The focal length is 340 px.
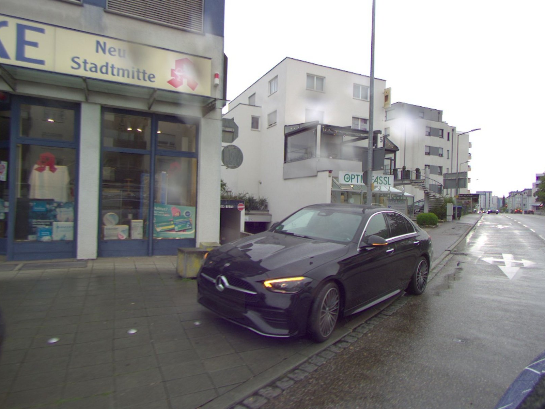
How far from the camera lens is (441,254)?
10371 millimetres

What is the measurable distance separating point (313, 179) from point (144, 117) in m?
17.3

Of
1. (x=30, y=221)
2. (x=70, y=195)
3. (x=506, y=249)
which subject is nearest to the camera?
(x=30, y=221)

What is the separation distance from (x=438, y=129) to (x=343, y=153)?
1205 inches

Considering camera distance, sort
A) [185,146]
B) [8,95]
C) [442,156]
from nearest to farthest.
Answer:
[8,95]
[185,146]
[442,156]

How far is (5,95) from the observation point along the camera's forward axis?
6.05 m

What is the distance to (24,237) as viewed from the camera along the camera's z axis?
6539mm

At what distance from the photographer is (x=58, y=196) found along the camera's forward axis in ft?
23.3

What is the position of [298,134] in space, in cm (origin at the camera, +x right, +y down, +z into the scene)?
(216, -572, 2846)

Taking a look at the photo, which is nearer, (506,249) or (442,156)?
(506,249)

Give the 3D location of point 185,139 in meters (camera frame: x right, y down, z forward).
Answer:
(-2.11, -1.52, 8.12)

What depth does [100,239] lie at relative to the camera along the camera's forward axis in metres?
7.16

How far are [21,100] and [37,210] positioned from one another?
6.67ft

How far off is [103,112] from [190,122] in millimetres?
1797

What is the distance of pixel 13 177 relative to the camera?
6.25m

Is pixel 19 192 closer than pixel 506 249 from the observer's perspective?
Yes

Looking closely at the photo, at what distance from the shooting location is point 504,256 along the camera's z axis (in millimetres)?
10320

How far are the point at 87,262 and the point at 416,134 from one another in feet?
175

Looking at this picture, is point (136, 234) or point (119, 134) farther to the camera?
point (119, 134)

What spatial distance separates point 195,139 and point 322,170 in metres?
15.9

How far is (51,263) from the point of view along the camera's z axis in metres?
6.18

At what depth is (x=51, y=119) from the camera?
8094mm

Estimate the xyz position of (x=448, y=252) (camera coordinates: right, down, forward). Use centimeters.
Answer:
(569, 147, 1107)
